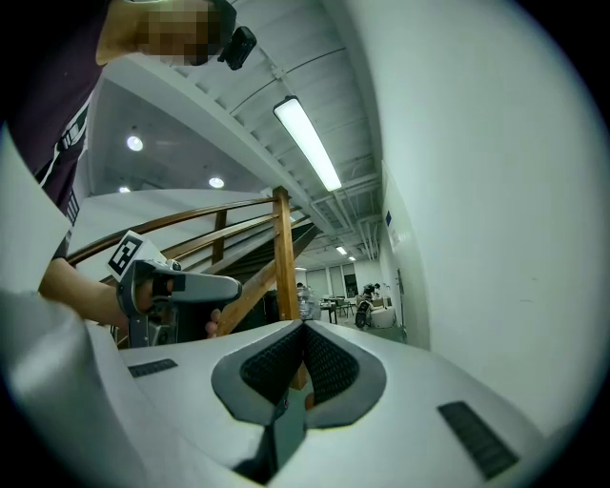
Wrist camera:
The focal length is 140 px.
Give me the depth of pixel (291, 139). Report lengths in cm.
roughly 144.1cm

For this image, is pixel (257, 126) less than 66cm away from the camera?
nope

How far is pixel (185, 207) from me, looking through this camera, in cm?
roughly 201.0cm

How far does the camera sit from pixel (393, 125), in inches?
roughly 27.4in

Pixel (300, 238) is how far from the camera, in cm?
roughly 240.6cm

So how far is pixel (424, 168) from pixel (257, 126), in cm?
roughly 156.4cm

